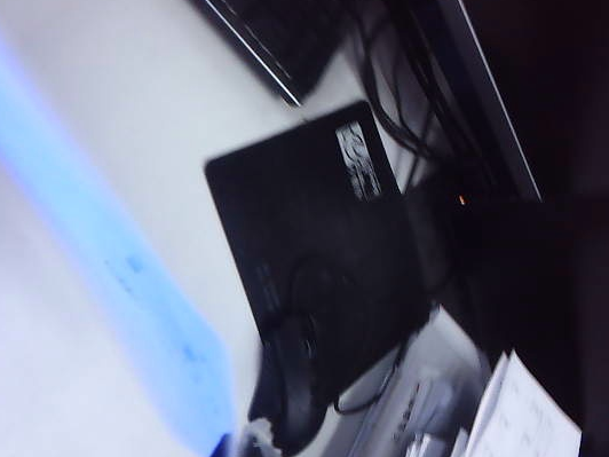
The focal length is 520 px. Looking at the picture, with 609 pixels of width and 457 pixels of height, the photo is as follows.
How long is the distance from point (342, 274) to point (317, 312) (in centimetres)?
4.6

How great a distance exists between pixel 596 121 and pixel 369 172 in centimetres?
19.5

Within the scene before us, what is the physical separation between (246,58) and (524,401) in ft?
1.35

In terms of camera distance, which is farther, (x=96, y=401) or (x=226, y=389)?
(x=226, y=389)

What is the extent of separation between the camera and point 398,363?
528mm

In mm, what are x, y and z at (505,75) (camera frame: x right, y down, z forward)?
(153, -117, 407)

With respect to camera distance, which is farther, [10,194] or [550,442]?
[550,442]

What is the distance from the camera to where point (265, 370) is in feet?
1.38

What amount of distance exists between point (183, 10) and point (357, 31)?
0.633ft

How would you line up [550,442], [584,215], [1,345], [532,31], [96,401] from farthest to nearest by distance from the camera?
[550,442]
[584,215]
[532,31]
[96,401]
[1,345]

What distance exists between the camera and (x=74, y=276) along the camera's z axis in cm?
32.1

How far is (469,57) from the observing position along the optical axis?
1.333ft

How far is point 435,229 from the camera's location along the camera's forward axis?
1.937ft

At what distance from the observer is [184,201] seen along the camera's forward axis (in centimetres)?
37.5

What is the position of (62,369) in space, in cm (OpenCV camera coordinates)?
(-14.9, 8.6, 31.5)

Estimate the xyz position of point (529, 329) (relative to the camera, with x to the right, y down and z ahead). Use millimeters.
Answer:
(246, 111, 580)

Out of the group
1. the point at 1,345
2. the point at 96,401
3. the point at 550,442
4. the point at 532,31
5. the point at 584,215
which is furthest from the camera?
the point at 550,442

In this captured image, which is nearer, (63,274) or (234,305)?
(63,274)

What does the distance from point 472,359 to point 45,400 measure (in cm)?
45.2

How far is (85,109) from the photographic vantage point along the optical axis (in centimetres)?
32.6

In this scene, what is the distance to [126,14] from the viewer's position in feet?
1.13

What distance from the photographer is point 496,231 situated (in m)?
0.53

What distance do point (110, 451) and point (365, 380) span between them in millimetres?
255
